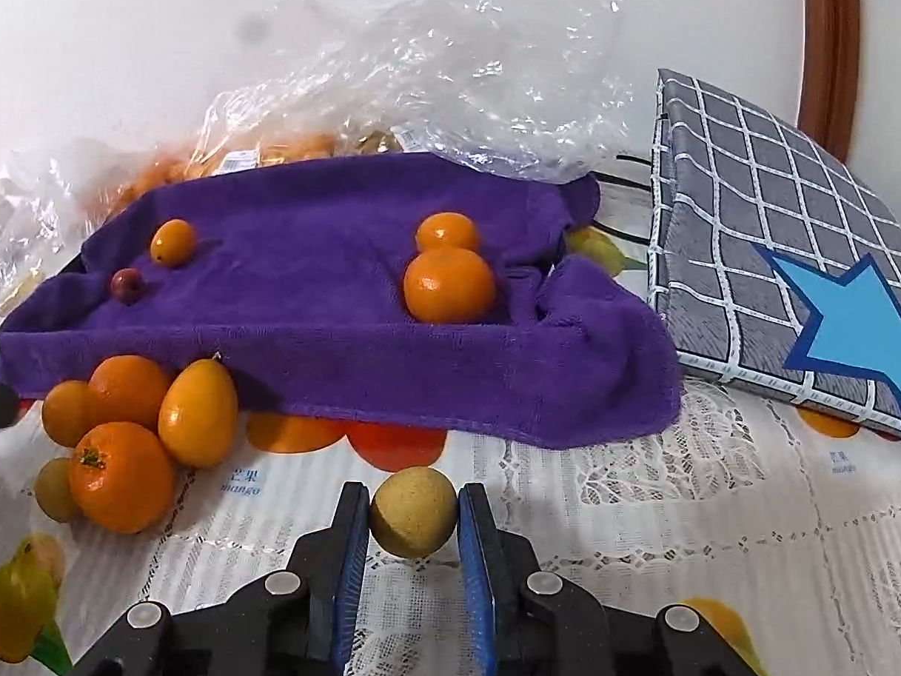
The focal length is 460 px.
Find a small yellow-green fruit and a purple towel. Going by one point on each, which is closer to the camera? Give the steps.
Small yellow-green fruit: pixel (414, 506), depth ~ 10.9 cm
Purple towel: pixel (291, 282), depth ~ 24.7 cm
Comparison: 10.9 < 24.7
Answer: small yellow-green fruit
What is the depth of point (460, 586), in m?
0.127
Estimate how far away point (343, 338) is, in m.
0.158
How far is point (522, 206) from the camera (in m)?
0.254
